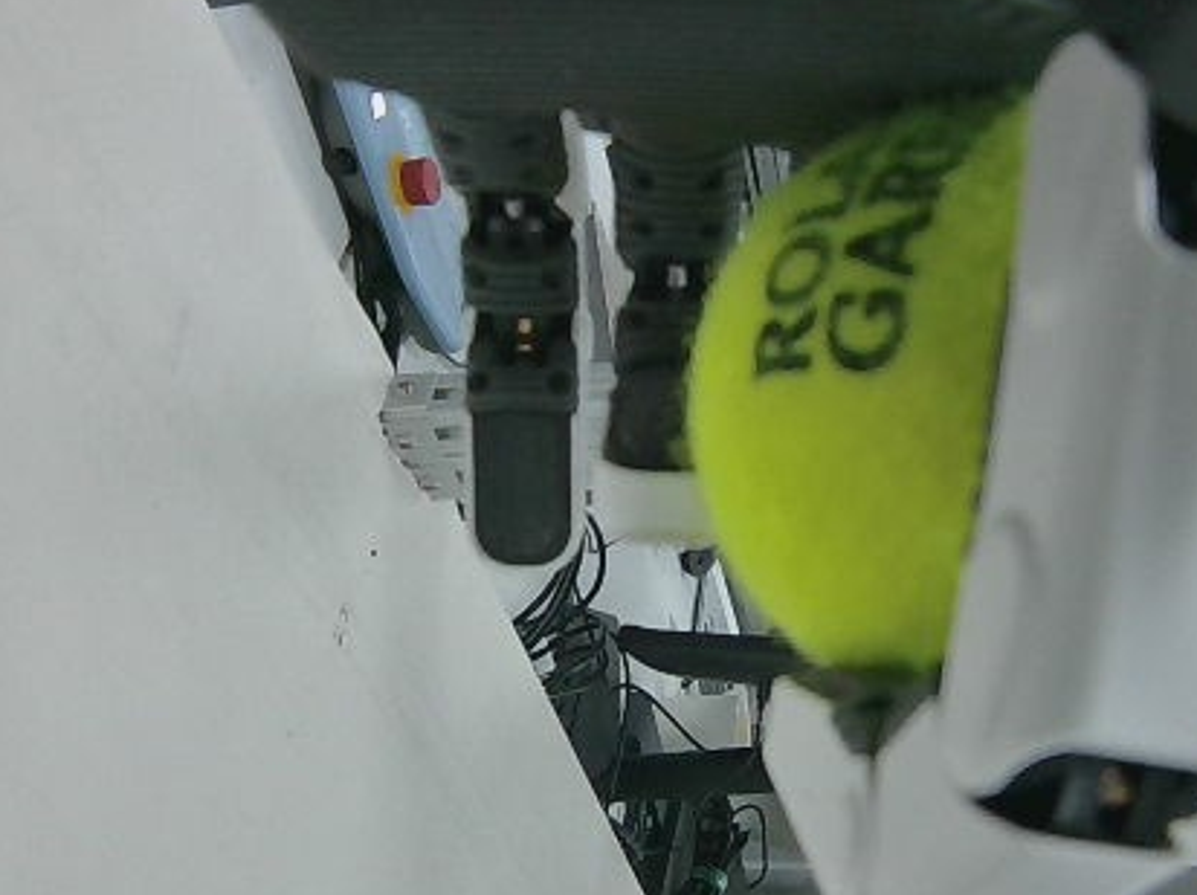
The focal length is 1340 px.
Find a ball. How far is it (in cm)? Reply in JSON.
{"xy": [850, 320], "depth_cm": 10.2}
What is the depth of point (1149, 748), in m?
0.080
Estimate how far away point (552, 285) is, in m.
0.198
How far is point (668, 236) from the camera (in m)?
0.189
